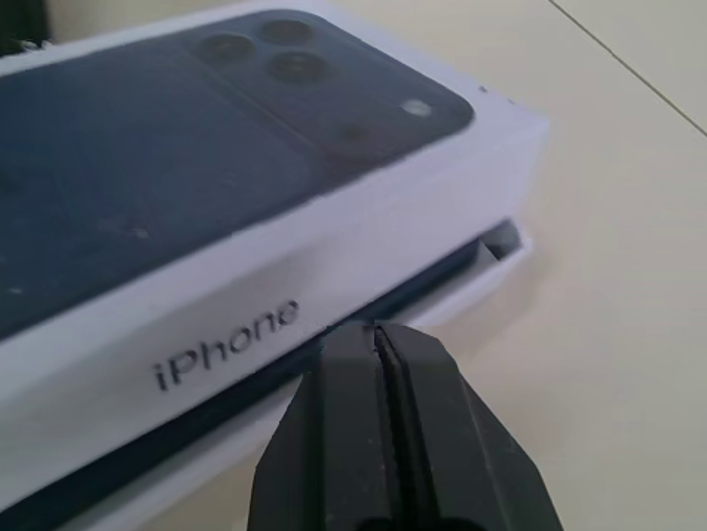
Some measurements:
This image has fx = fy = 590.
Can you measure the white box seen at 241,433 to the surface at 459,98? about 3.5 inches
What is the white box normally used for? It is normally used to package and protect a phone.
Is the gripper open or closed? The gripper looks closed, with its jaws pressed together.
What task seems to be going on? The gripper seems to be opening or closing the iPhone box, whose lid is partly raised.
What's the camera depth reading for the white box seen at 241,433? about 4.1 inches
